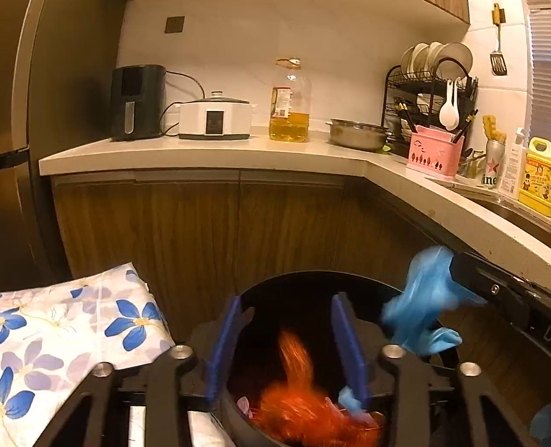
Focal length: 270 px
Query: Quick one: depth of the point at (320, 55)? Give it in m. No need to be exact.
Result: Around 1.06 m.
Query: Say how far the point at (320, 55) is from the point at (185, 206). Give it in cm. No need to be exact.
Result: Around 94 cm.
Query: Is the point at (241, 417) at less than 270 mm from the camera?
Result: Yes.
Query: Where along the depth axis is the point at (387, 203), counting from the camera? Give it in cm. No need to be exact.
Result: Around 62 cm.
